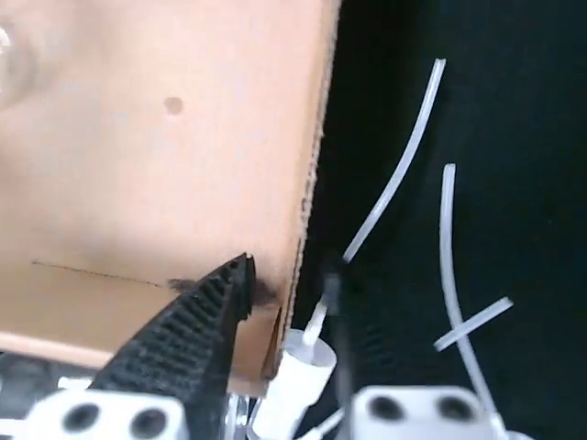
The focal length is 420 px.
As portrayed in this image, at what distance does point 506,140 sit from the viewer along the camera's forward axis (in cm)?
14.5

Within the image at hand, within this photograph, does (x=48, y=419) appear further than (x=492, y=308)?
No

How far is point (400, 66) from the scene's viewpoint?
0.145 m

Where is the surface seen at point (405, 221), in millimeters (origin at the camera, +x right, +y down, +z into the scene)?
(43, 2, 152)

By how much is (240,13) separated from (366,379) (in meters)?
0.122

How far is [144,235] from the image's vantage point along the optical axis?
16.0 centimetres

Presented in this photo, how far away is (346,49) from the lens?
145mm

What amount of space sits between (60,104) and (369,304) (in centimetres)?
13.2

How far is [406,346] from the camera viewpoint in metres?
0.095

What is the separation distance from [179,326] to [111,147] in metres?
0.085

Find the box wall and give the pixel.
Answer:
(306, 184)

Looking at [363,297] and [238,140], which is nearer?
[363,297]

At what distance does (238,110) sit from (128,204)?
56mm

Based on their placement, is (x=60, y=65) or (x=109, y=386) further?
(x=60, y=65)

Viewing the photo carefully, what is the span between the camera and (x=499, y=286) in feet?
0.500

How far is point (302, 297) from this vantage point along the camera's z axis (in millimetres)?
159

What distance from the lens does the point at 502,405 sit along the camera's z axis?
15.8 cm

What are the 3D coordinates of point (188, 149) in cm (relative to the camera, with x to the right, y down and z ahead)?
(-3.6, -2.4, 15.3)
